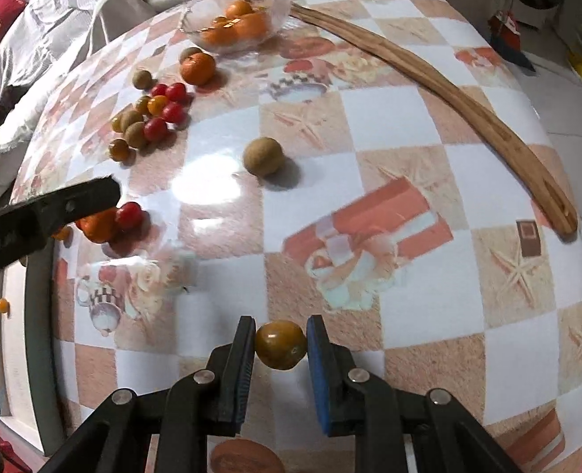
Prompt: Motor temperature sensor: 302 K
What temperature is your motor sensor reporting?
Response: My motor sensor is reporting 302 K.

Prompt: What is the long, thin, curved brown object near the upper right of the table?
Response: A wooden stick

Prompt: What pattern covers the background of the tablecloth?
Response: A checked pattern of squares

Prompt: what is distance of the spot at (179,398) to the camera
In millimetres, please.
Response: 60 mm

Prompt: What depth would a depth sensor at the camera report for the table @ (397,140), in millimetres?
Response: 172 mm

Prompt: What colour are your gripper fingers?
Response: My gripper fingers are black.

